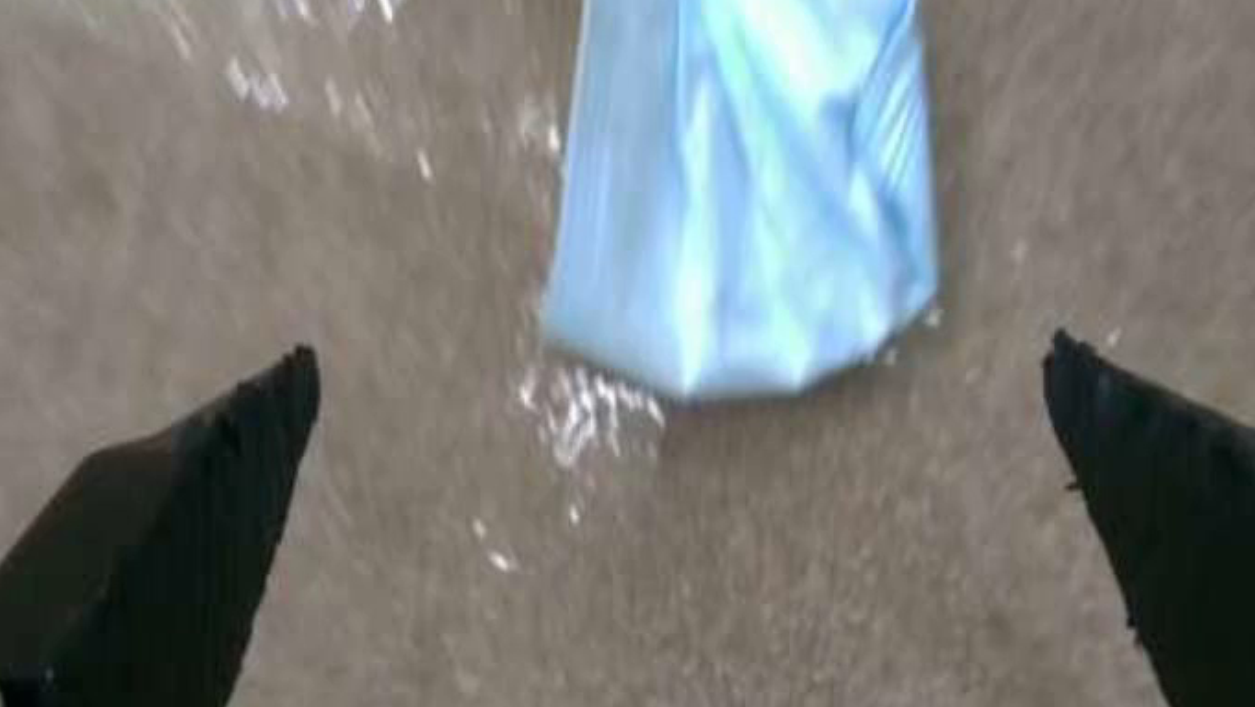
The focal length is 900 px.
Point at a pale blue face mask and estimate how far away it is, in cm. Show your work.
Pixel: (744, 229)
Edges: (571, 122), (925, 98)
Size in pixels = sqrt((925 - 571)**2 + (122 - 98)**2) = 355 px
True size ~ 8.5 cm
Depth = focal length * true size / size in pixels = 900 * 8.5 / 355 = 21.5 cm
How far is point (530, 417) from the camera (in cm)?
21.5
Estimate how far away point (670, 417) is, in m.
0.22
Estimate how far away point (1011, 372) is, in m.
0.22
